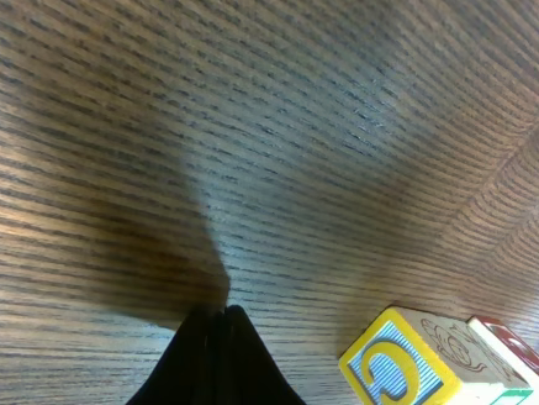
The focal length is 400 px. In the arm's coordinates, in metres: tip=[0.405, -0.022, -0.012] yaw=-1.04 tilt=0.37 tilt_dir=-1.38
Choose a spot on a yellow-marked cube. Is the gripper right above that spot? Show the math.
Yellow-marked cube: pixel (417, 361)
Where the gripper would land: (210, 312)
Error right in the picture ≈ 0.056 m
Error up in the picture ≈ -0.025 m
Picture right, in the arm's axes = (cos(yaw), sin(yaw)) = (cos(-1.04), sin(-1.04)) = (0.506, -0.862)
Picture up, in the arm's axes = (-sin(yaw), cos(yaw)) = (0.862, 0.506)
Move = error right × picture right + error up × picture up = 0.056 × (0.506, -0.862) + (-0.025) × (0.862, 0.506) = (0.007, -0.061) m
Goal = tip + move = (0.405, -0.022) + (0.007, -0.061) = (0.412, -0.083) m
Distance to move = √(0.007² + (-0.061)²) = 0.061 m
Lined up (within 0.02 m)? 0.061 ≥ 0.02, so no
